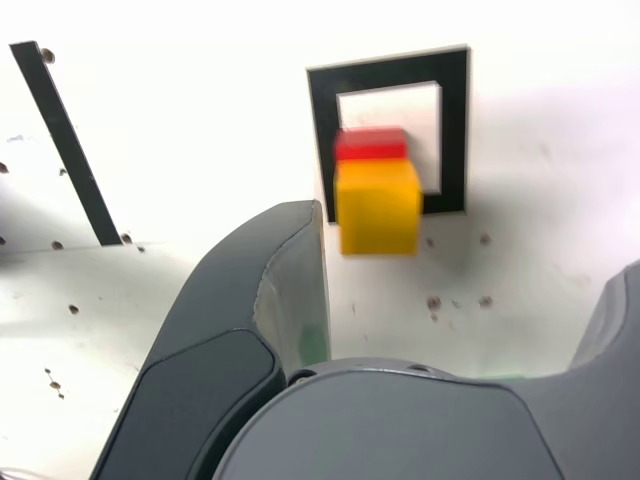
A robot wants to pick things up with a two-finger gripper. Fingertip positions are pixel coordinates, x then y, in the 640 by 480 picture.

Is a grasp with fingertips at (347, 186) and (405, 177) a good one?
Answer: No

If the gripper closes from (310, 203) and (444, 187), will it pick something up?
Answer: Yes

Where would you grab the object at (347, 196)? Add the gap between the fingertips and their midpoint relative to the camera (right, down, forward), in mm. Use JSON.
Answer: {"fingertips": [[321, 196], [433, 187]], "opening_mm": 62, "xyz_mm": [33, -27, 218]}

